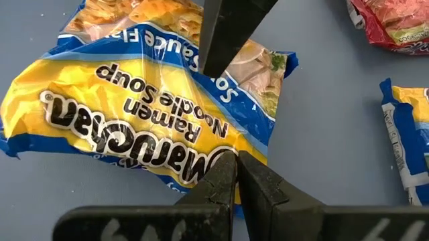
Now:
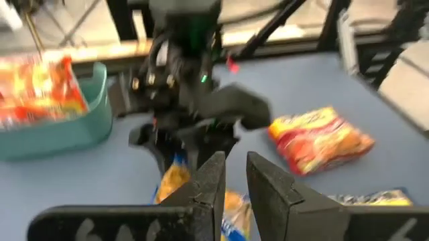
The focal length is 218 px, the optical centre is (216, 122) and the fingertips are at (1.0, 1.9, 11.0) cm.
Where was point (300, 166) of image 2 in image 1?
[393, 33]
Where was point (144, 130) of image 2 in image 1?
out of view
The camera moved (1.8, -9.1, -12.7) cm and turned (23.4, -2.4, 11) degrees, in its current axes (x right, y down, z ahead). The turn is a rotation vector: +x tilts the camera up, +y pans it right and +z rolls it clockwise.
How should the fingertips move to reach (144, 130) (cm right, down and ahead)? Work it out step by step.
In image 1: out of view, so can't triangulate
Depth ≈ 25.4 cm
Right of the camera = (x − centre x) × depth / focal length = (144 − 216) × 25.4 / 218 = -8.4 cm
Down from the camera = (y − centre y) × depth / focal length = (130 − 122) × 25.4 / 218 = 0.9 cm
Offset = (right, down, depth) − fingertips = (-8.4, 0.9, 25.4) − (1.0, 1.9, 11.0) = (-9.4, -1.0, 14.4) cm
Between the fingers? no
